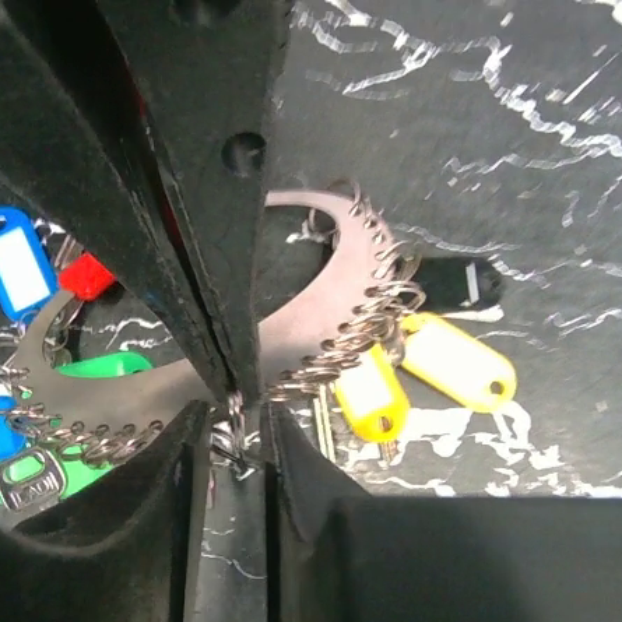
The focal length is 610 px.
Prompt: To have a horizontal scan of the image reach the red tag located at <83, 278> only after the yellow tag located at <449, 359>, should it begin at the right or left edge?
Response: right

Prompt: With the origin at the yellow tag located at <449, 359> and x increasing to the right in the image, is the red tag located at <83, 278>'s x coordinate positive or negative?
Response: negative

